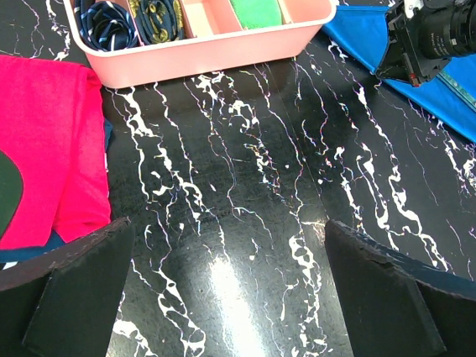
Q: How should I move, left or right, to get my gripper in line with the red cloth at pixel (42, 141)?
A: Pretty sure it's left.
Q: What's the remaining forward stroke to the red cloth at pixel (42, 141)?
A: The red cloth at pixel (42, 141) is 16.9 centimetres ahead.
